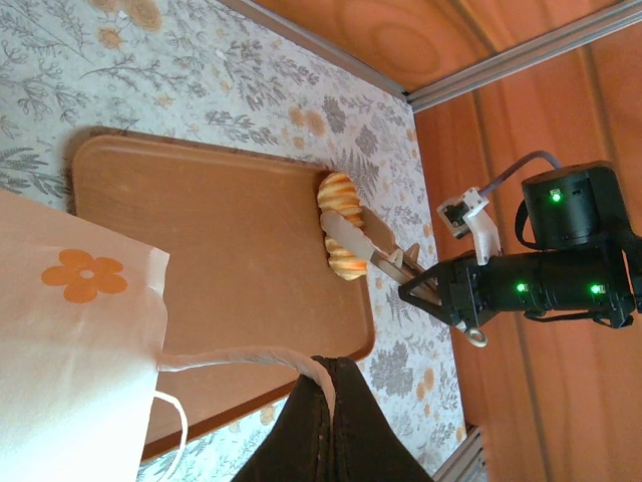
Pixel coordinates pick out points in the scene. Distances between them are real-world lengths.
est. distance the spot at (75, 190) to the spot at (558, 36) - 32.2 in
camera range to the spot at (585, 80) - 27.7 in
estimated depth of the spot at (75, 190) - 12.1 in
the spot at (232, 133) to the spot at (202, 183) dist - 3.2 in
distance camera to the spot at (446, 237) - 33.2 in
the spot at (585, 80) to the spot at (364, 408) dist - 33.6 in
camera range to the spot at (558, 36) - 28.0 in
the spot at (232, 133) camera depth - 17.7 in
